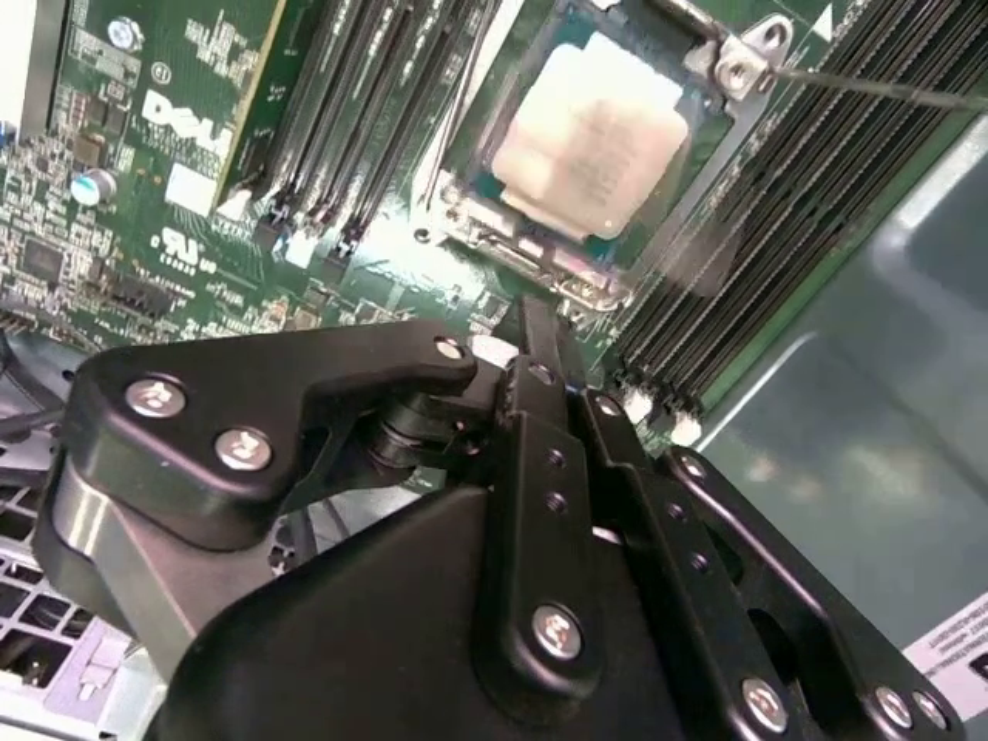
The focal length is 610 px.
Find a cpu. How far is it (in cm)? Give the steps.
Location: (595, 139)
Edge pixels: (537, 219), (644, 62)
Size in the image = √((644 − 537)² + (219 − 62)²) = 190 px
Real size ≈ 4.9 cm
Depth = focal length × real size ÷ size in the image = 610 × 4.9 ÷ 190 = 15.7 cm
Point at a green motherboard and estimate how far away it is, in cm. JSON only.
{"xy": [62, 155], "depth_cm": 17.8}
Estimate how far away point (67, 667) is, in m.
0.19
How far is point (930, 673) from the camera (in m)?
0.12
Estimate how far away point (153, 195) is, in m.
0.18
